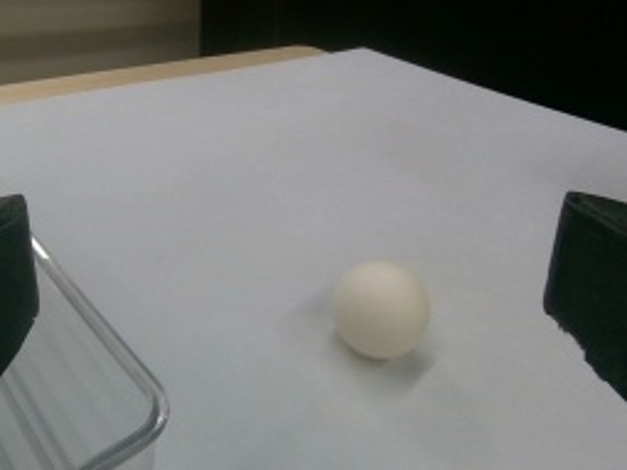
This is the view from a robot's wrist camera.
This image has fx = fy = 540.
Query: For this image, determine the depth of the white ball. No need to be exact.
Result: 209 mm
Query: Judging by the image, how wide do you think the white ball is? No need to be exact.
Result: 37 mm
